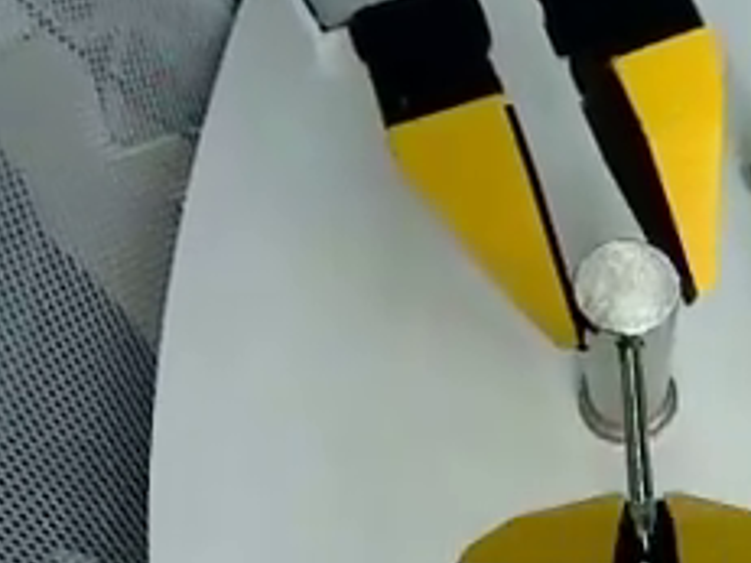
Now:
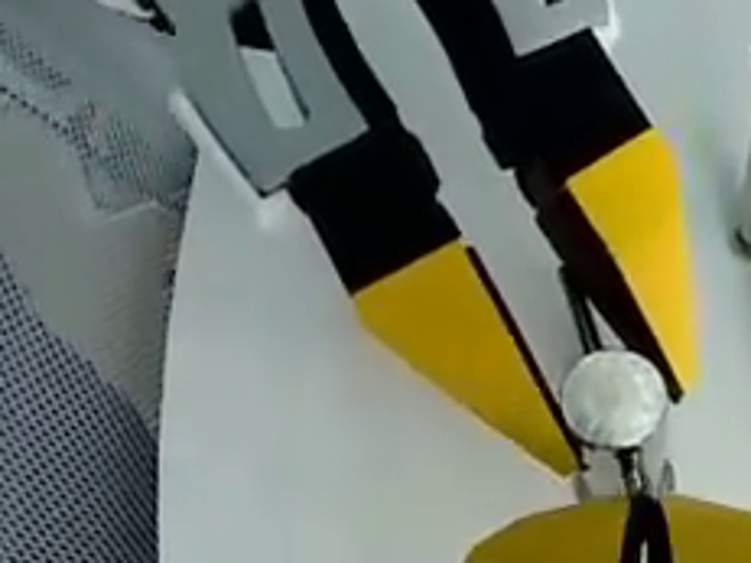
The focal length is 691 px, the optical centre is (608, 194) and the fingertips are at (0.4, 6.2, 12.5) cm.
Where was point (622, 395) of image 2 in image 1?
[635, 285]
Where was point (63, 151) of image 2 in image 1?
[82, 72]
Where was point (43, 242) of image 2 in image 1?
[55, 159]
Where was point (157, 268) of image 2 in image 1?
[165, 195]
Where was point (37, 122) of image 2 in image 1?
[57, 43]
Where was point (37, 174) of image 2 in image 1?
[54, 94]
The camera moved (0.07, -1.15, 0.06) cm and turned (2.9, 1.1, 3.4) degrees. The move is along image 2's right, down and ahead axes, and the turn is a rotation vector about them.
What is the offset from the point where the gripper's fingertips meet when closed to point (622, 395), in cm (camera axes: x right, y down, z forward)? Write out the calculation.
Match in image 1: (635, 285)
Lens distortion: too large to triangulate
Estimated depth ≈ 11.7 cm
Right of the camera = (x − centre x) × depth / focal length = (622 − 608) × 11.7 / 691 = 0.2 cm
Down from the camera = (y − centre y) × depth / focal length = (395 − 194) × 11.7 / 691 = 3.4 cm
Offset = (right, down, depth) − fingertips = (0.2, 3.4, 11.7) − (0.4, 6.2, 12.5) = (-0.2, -2.8, -0.8) cm
Between the fingers? no
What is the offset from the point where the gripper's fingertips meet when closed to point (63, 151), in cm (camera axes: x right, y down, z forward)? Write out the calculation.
Match in image 1: (82, 72)
Lens distortion: too large to triangulate
Estimated depth ≈ 21.6 cm
Right of the camera ≈ -22.2 cm
Down from the camera ≈ -1.8 cm
Offset = (right, down, depth) − fingertips = (-22.2, -1.8, 21.6) − (0.4, 6.2, 12.5) = (-22.6, -8.0, 9.1) cm
Between the fingers? no
